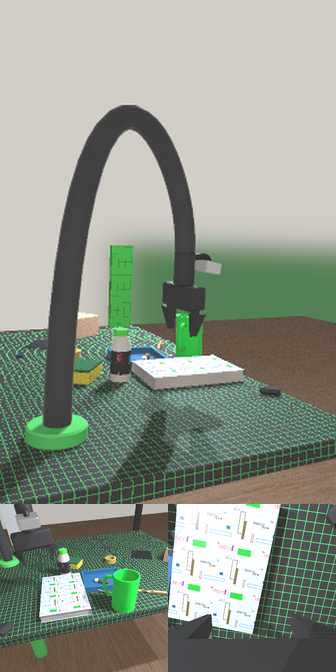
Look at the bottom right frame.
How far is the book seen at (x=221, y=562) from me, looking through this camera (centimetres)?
20.3 centimetres

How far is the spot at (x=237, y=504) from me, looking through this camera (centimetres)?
18.7 centimetres

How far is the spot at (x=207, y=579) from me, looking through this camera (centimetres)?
20.8 centimetres

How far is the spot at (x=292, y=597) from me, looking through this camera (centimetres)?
23.3 centimetres

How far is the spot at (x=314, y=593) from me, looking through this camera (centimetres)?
23.1 centimetres

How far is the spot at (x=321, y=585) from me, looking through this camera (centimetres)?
22.8 centimetres

